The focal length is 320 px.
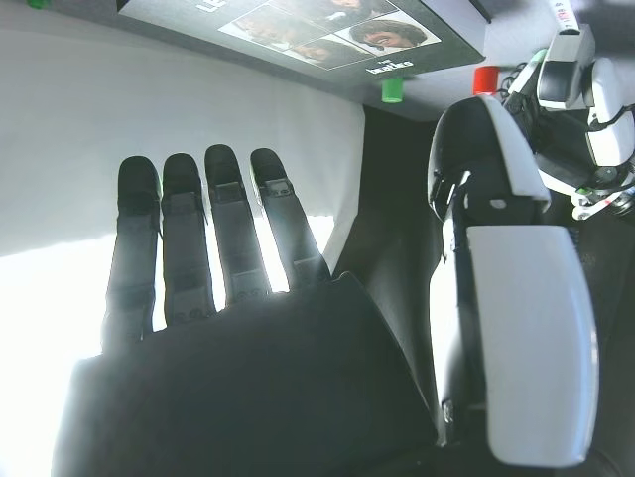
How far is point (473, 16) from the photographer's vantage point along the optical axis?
25.8 cm

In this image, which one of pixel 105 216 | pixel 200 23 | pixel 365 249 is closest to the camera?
pixel 200 23

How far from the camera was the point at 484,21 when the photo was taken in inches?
11.05

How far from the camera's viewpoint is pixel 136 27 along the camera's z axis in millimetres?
281

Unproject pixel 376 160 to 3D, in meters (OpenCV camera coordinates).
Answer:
(0.121, -0.205, 0.679)

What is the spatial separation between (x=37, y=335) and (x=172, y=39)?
0.316 m

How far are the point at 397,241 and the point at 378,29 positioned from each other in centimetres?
53.7

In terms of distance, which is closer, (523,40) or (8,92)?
(8,92)

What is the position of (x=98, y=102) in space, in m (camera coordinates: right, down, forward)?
(-0.205, -0.142, 0.281)

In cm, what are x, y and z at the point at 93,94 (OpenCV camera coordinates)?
(-20.7, -14.7, 27.7)

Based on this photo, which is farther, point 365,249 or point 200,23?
point 365,249

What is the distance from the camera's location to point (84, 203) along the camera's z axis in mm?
290

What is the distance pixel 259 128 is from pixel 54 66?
0.225m

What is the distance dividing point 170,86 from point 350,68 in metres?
0.189

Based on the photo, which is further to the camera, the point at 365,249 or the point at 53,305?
the point at 365,249

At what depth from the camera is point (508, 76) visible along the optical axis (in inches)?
16.17

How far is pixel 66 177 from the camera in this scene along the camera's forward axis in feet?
0.904

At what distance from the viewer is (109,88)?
11.21 inches

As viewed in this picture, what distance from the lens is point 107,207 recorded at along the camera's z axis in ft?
0.997

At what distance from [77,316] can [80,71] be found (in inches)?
8.97

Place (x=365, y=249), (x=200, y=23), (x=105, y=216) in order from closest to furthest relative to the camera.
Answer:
(x=200, y=23), (x=105, y=216), (x=365, y=249)

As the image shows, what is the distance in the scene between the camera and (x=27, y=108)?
0.805ft

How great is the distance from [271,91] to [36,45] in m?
0.254
